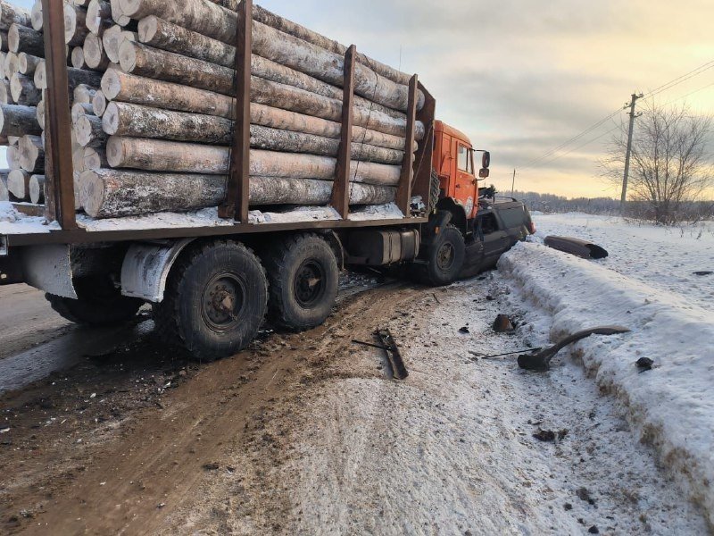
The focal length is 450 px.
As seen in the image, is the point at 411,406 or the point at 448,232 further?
the point at 448,232

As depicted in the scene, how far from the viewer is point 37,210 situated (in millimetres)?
3828

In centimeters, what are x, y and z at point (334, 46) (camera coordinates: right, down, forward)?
(-29, -283, 581)

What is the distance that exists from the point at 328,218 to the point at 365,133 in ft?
5.05

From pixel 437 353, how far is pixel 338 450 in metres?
2.31

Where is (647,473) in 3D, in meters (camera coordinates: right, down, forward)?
(1.77, 1.25, 2.77)

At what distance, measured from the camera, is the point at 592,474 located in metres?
2.97

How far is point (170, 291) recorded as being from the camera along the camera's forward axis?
14.3 feet

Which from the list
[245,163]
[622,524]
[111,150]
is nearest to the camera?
[622,524]

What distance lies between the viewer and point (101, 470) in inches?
116

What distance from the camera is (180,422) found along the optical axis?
360 centimetres

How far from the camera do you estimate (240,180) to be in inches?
185

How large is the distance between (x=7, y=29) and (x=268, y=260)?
3338 mm

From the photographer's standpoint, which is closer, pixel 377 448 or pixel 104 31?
pixel 377 448

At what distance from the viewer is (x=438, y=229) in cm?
898

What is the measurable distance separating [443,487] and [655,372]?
6.22 ft

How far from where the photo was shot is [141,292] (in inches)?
165

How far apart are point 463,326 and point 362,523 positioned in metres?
4.12

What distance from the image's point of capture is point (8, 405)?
12.4 ft

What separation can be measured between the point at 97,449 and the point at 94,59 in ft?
10.6

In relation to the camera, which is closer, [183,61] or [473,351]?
[183,61]

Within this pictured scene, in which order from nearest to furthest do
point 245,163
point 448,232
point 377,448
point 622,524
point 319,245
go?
point 622,524 → point 377,448 → point 245,163 → point 319,245 → point 448,232

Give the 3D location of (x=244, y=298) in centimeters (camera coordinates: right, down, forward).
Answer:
(-122, 33, 493)
